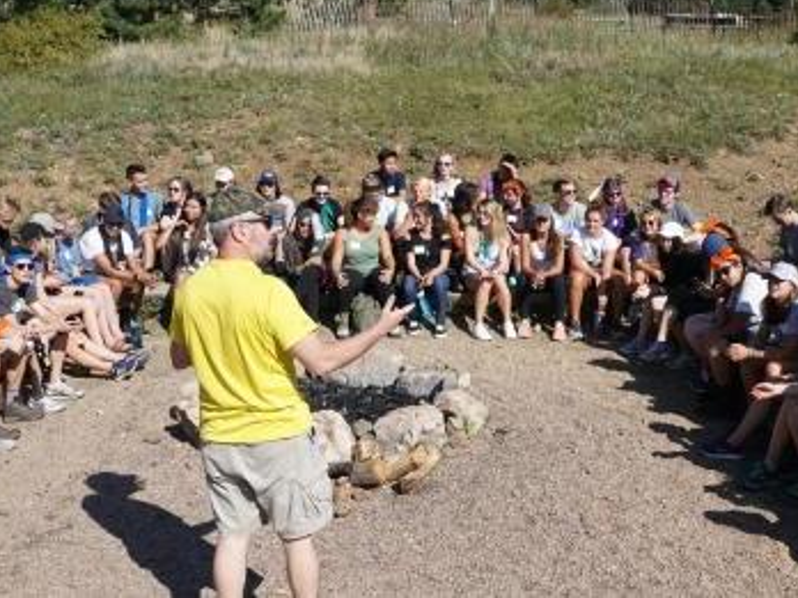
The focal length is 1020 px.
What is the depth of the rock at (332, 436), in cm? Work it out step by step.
Opposite edges: (321, 409), (345, 468)
Real span ≈ 38.5 cm
Span in pixels = √((345 - 321)² + (468 - 409)²) = 64 px
Depth = focal length · real span / span in pixels = 1020 · 38.5 / 64 = 613.6 cm
